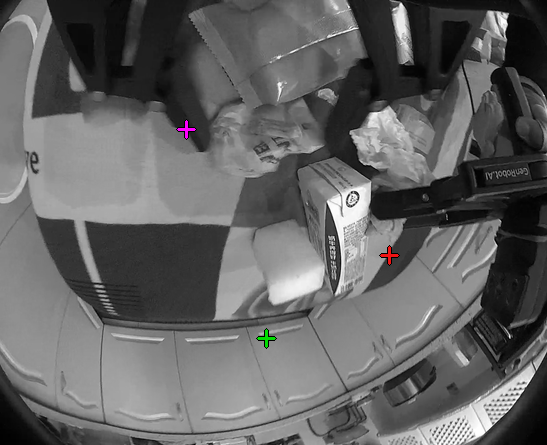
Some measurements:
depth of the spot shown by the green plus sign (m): 1.151
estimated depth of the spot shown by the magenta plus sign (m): 0.090
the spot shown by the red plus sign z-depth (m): 0.306
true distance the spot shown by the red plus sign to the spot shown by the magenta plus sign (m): 0.343
